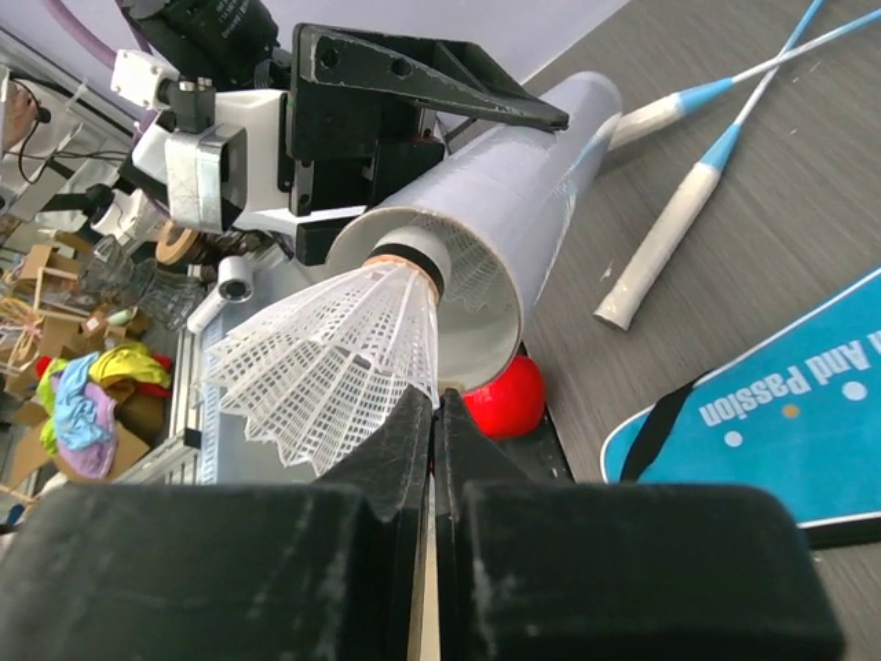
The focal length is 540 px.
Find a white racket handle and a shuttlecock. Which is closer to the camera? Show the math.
White racket handle: at (620, 306), depth ~ 44.8 cm
Shuttlecock: at (317, 371), depth ~ 14.8 cm
Compare the depths: 14.8 < 44.8
Answer: shuttlecock
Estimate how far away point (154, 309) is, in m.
0.927
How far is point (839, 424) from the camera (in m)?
0.333
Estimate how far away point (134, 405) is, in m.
2.395
